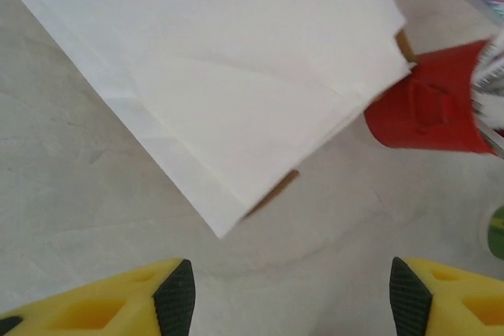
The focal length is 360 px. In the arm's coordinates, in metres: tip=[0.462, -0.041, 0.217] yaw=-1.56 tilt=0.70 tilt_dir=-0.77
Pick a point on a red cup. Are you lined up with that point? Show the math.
Red cup: at (424, 113)
Going straight down, the gripper lands at: (152, 194)
Offset right in the image ≈ 0.189 m
Offset up in the image ≈ 0.059 m
Image right, in the arm's axes = (cos(yaw), sin(yaw)) = (cos(-1.56), sin(-1.56)) = (0.011, -1.000)
Image up, in the arm's axes = (-sin(yaw), cos(yaw)) = (1.000, 0.011)
Move = offset right · image right + offset up · image up = 0.189 · (0.011, -1.000) + 0.059 · (1.000, 0.011) = (0.061, -0.188) m
Target = tip + move = (0.462, -0.041) + (0.061, -0.188) = (0.523, -0.229) m
Length of the move = √(0.061² + (-0.188)²) = 0.198 m
Lined up (within 0.02 m)? 0.198 ≥ 0.02, so no
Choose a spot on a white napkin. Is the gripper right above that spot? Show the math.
White napkin: at (234, 38)
Going straight down, the gripper lands at: (152, 194)
Offset right in the image ≈ 0.035 m
Offset up in the image ≈ 0.101 m
Image right, in the arm's axes = (cos(yaw), sin(yaw)) = (cos(-1.56), sin(-1.56)) = (0.011, -1.000)
Image up, in the arm's axes = (-sin(yaw), cos(yaw)) = (1.000, 0.011)
Move = offset right · image right + offset up · image up = 0.035 · (0.011, -1.000) + 0.101 · (1.000, 0.011) = (0.101, -0.034) m
Target = tip + move = (0.462, -0.041) + (0.101, -0.034) = (0.563, -0.075) m
Length of the move = √(0.101² + (-0.034)²) = 0.107 m
Lined up (within 0.02 m)? 0.107 ≥ 0.02, so no
